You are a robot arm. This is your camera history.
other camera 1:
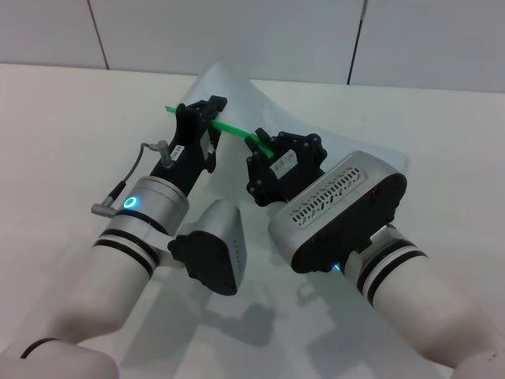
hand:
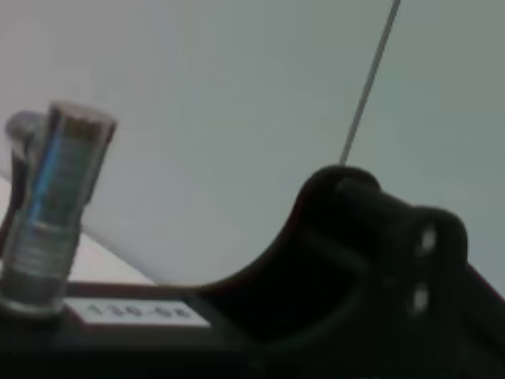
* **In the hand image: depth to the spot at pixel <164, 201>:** 67.0 cm
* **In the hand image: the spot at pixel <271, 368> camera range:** 16.7 cm
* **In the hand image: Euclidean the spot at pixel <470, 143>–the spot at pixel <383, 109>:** 5.1 cm
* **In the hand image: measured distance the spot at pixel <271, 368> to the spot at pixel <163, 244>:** 50.8 cm
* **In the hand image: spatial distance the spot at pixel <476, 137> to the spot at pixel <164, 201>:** 20.7 cm
